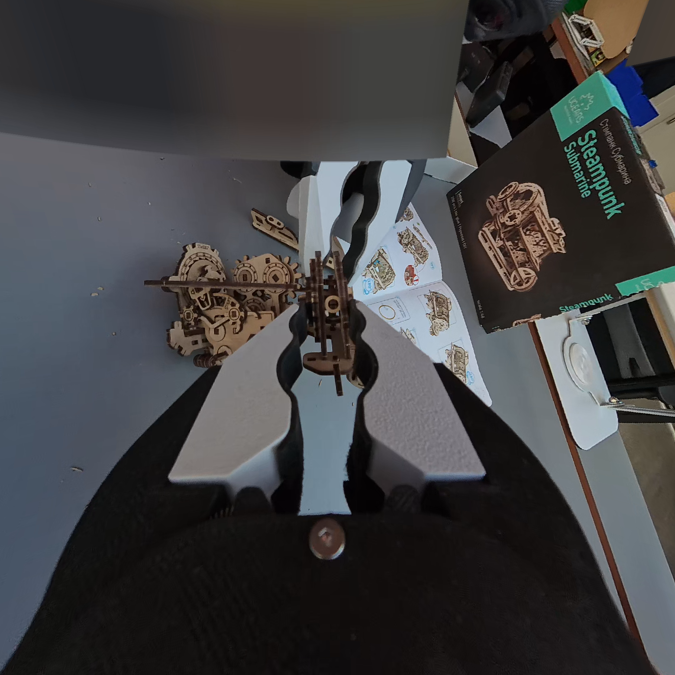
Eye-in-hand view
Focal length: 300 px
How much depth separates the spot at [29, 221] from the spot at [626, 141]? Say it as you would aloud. eighty-four millimetres
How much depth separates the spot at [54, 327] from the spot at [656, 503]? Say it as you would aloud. two thousand one hundred fifty-three millimetres
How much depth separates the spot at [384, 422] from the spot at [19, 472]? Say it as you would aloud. sixty-five millimetres
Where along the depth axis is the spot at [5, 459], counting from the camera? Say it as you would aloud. one hundred forty millimetres
